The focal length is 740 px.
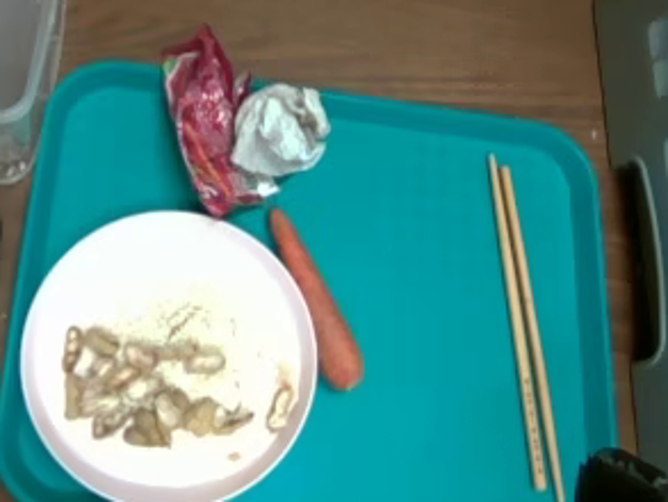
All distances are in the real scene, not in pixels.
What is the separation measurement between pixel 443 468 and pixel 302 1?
0.360m

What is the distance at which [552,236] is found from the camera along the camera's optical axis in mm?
586

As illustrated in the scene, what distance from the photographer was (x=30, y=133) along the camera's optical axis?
45.0 centimetres

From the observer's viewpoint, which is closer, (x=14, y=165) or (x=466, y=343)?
(x=14, y=165)

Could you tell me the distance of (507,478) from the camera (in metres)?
0.528

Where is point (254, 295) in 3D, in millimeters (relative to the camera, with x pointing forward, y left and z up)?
(493, 54, -29)

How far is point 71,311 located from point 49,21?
0.179m

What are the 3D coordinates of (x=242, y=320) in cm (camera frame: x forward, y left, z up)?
(48.8, 6.1, -4.6)

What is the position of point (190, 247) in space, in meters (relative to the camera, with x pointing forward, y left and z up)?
(0.485, 0.096, 0.002)

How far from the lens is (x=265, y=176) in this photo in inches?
20.07

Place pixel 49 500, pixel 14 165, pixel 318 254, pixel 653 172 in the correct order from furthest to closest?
pixel 653 172 → pixel 318 254 → pixel 14 165 → pixel 49 500

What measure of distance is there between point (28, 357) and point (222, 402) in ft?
0.406

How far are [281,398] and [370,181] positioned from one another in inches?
6.80

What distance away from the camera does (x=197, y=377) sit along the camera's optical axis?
0.465m

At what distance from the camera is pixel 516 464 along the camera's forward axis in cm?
53.3

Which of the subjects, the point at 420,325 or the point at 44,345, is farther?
the point at 420,325

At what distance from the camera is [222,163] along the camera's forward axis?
500 millimetres

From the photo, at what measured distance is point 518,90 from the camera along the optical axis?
61.5 cm

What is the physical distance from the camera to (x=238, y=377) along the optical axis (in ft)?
1.561

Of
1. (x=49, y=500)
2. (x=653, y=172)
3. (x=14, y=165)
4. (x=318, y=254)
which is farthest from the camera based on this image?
(x=653, y=172)

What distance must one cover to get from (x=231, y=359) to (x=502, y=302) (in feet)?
0.677

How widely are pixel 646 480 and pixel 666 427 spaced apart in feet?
1.657

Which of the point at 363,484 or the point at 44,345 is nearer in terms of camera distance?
the point at 44,345
